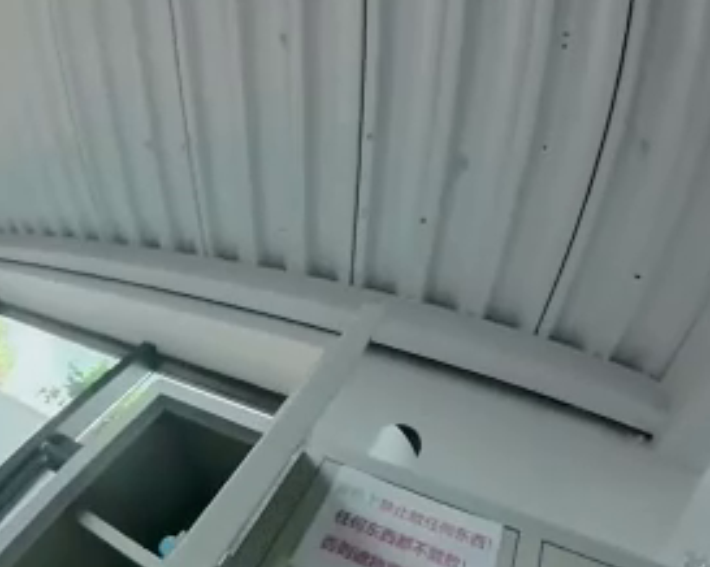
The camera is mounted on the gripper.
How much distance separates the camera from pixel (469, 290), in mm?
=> 1463
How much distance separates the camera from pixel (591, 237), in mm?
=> 1238
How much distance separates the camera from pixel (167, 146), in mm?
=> 1638
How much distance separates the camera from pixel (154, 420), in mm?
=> 537
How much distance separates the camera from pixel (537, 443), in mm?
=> 1113
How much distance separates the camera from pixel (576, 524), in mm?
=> 863
